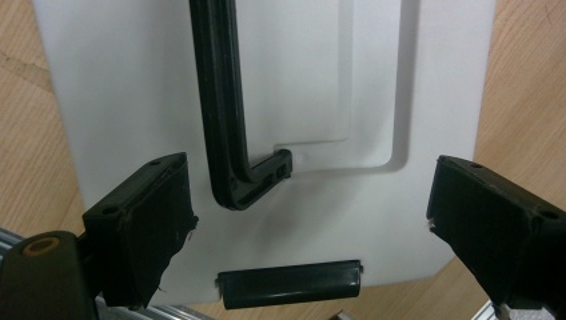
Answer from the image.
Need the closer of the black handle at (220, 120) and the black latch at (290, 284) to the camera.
The black handle is nearer.
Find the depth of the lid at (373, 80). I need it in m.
0.126 meters, roughly.
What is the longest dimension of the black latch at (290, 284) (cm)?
It measures roughly 7.1 centimeters.
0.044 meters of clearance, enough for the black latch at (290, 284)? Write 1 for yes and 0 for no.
1
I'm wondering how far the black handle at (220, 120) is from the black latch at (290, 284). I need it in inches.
Roughly 3.9 inches.
